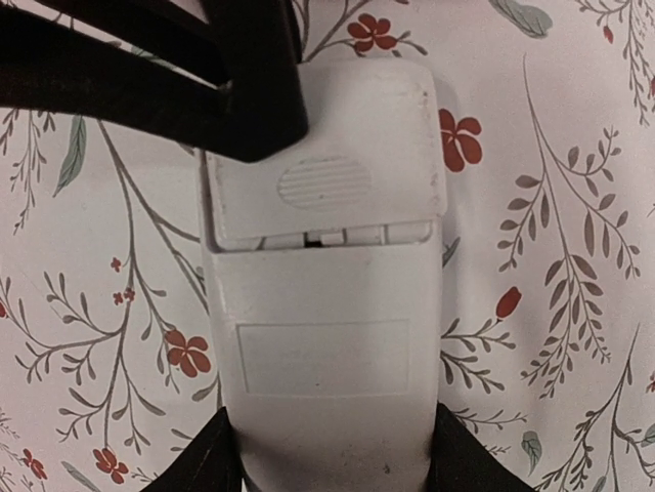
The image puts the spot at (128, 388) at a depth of 3.8 in.
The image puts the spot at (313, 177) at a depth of 2.7 in.
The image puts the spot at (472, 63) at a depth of 3.2 in.
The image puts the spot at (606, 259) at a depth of 3.4 in.
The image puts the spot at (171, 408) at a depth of 3.8 in.
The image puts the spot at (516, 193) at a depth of 3.4 in.
